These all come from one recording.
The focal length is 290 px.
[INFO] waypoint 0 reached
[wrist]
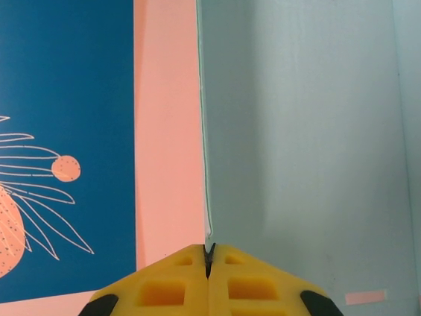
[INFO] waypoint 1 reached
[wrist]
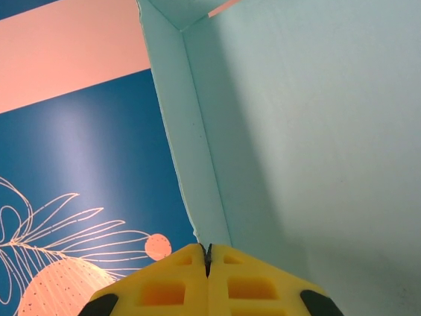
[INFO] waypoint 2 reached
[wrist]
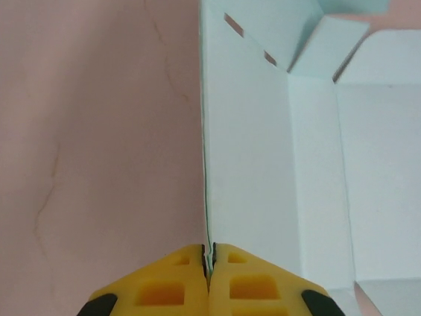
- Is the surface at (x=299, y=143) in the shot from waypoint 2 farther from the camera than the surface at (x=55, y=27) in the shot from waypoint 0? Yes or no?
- No
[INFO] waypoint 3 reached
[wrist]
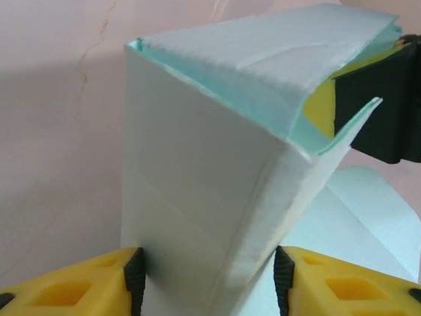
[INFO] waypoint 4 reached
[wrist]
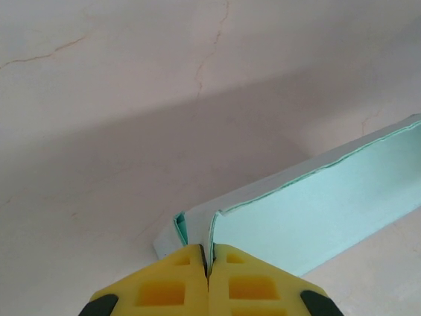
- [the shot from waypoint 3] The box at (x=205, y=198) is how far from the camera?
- Around 67 millimetres
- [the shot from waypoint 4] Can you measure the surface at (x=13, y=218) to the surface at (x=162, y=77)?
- Around 152 millimetres
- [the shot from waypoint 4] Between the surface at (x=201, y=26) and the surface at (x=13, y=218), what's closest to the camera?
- The surface at (x=13, y=218)
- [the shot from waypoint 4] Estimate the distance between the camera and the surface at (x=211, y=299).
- Around 62 millimetres
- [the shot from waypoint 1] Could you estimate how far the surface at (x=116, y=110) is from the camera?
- Around 378 millimetres
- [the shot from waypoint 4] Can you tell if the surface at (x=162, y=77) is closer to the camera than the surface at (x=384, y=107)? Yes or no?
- Yes
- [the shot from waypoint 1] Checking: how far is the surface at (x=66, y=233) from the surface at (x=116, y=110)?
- Around 179 millimetres
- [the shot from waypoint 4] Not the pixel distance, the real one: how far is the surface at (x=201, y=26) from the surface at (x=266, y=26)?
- Around 70 millimetres
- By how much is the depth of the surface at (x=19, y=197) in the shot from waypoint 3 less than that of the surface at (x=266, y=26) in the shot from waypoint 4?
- 151 millimetres
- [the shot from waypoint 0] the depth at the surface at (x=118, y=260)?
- Around 432 millimetres
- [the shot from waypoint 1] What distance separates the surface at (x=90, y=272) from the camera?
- Around 392 millimetres
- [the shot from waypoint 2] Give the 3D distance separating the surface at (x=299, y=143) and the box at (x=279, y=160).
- Around 32 millimetres
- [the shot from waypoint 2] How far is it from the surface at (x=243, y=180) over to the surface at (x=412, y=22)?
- Around 201 millimetres
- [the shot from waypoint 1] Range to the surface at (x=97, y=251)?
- Around 390 millimetres
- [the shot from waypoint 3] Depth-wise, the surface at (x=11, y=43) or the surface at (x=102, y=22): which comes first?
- The surface at (x=11, y=43)
